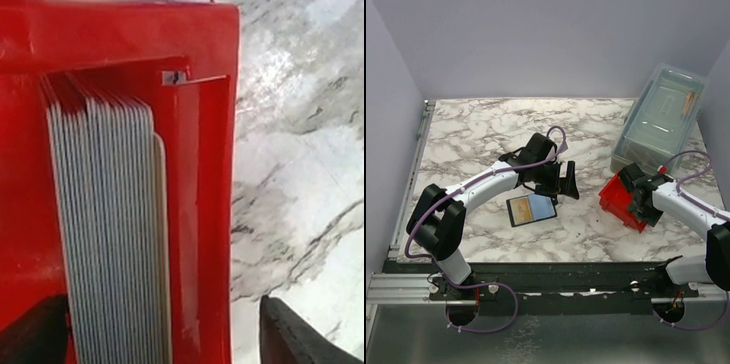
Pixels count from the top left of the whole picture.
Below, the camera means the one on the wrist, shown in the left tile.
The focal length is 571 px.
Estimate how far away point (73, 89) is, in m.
0.108
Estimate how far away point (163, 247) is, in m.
0.122
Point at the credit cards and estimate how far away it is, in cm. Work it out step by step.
Pixel: (119, 280)
Opposite edges: (67, 283), (168, 273)
Apparent size = sqrt((168 - 67)**2 + (283 - 273)**2) = 101 px
Physical size ~ 2.2 cm
Depth = focal length * physical size / apparent size = 571 * 2.2 / 101 = 12.4 cm
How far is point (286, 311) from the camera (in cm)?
13.3
